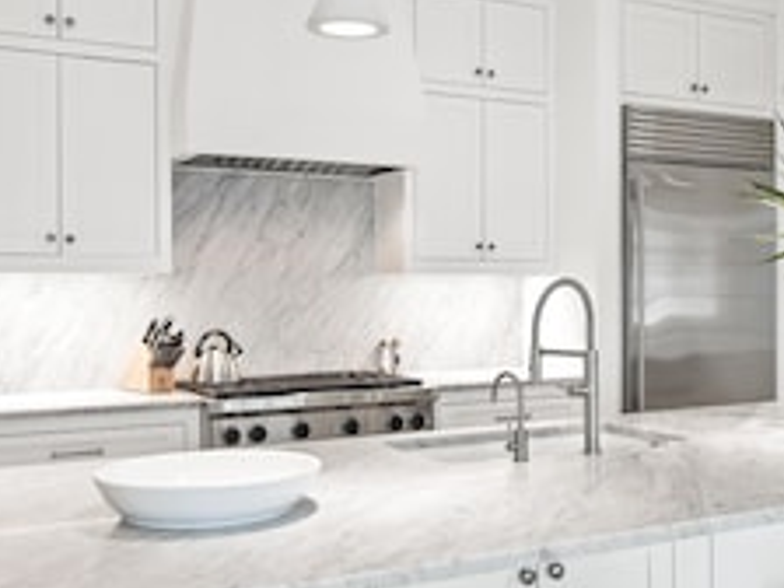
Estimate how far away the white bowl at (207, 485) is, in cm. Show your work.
Endpoints: (97, 491), (320, 478)
Real size ≈ 35.7 cm
Apparent size = √((320 − 97)² + (491 − 478)²) = 223 px
Focal length ≈ 1120 px
Depth = focal length × real size ÷ apparent size = 1120 × 35.7 ÷ 223 = 179.3 cm
